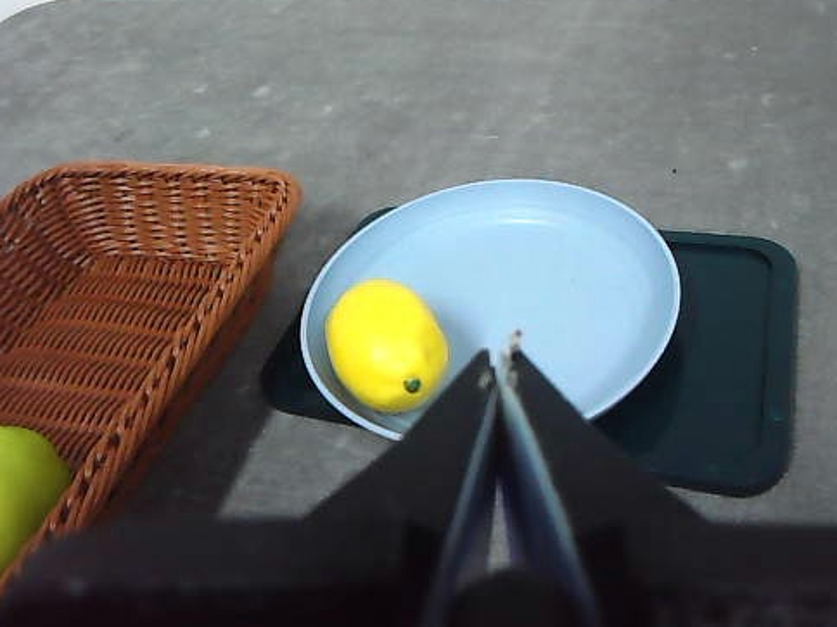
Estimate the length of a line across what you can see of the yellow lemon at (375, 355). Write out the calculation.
Physical size ≈ 5.3 cm
Opposite edges: (345, 387), (426, 305)
Size in pixels = √((426 − 345)² + (387 − 305)²) = 115 px
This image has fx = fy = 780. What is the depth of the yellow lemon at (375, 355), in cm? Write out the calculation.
Depth = focal length × physical size ÷ size in pixels = 780 × 5.3 ÷ 115 = 35.9 cm
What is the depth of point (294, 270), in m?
0.49
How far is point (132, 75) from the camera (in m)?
0.74
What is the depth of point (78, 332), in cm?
45.4
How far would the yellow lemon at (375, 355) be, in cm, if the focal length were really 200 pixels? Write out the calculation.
Depth = focal length × physical size ÷ size in pixels = 200 × 5.3 ÷ 115 = 9.2 cm
